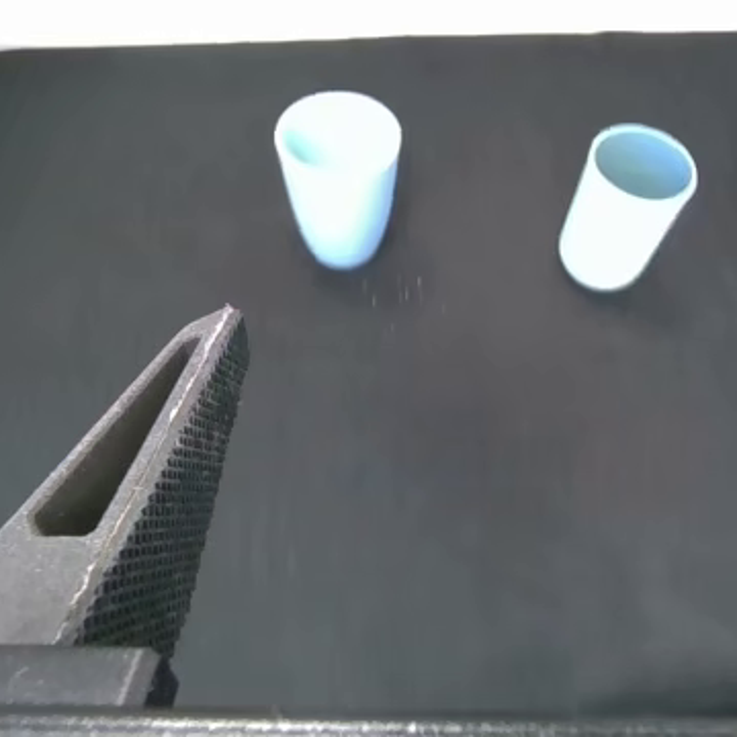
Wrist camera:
- est. length of the blue cup at (338, 129): 0.12m.
- object width the blue cup at (338, 129): 0.07m.
- camera range to the blue cup at (338, 129): 0.45m.
